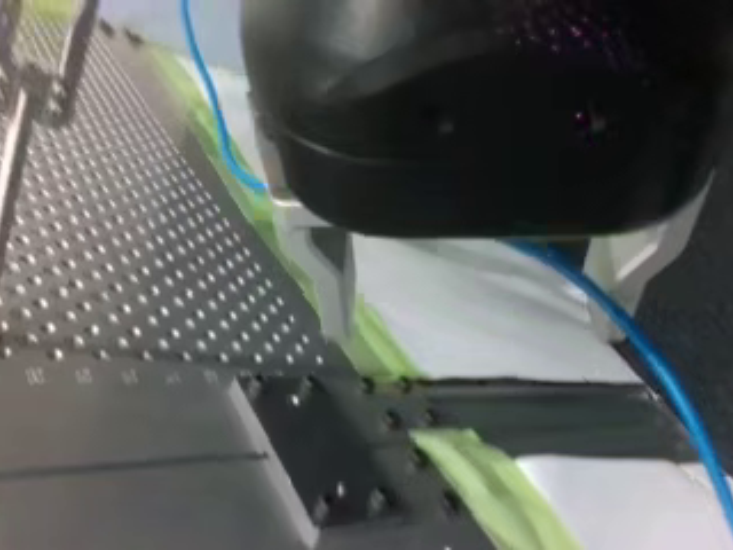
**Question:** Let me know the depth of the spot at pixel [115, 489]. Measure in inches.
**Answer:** Somewhere near 10.8 inches.

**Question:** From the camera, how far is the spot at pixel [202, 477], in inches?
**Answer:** Approximately 11.6 inches.

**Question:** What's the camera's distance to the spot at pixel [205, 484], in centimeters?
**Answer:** Around 29.3 centimeters.

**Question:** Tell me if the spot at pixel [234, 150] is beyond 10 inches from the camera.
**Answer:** yes

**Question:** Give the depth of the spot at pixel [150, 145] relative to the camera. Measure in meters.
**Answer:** Depth: 0.594 meters.

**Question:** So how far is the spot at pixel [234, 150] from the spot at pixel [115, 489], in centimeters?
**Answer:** About 44.8 centimeters apart.

